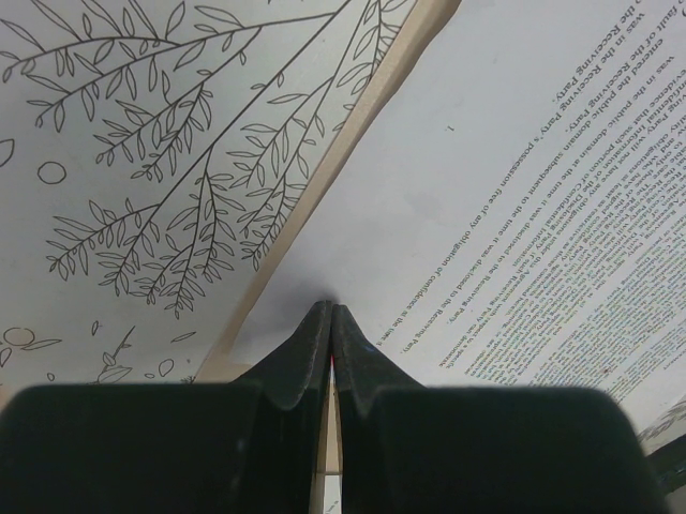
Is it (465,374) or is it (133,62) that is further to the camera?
(465,374)

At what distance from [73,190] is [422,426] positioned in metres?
0.109

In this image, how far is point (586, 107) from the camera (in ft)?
0.444

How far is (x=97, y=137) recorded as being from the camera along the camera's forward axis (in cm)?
10.1

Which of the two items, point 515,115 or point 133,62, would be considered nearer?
point 133,62

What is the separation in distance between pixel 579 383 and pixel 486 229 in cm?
13.6

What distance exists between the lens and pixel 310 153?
11.8cm

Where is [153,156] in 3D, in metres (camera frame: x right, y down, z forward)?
(-0.046, -0.027, 0.107)

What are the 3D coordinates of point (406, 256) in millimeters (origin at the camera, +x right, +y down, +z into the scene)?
(26, -2, 149)

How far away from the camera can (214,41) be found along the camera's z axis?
97mm

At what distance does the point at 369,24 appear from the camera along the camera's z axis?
103mm

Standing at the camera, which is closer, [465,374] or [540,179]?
[540,179]

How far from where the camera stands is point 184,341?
0.465 ft

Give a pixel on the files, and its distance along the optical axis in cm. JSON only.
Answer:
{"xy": [515, 161], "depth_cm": 13.9}

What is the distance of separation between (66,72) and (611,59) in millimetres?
151

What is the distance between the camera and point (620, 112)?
5.51 inches

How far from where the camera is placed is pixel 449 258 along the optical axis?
15.5 cm

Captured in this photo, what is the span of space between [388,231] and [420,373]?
0.078m
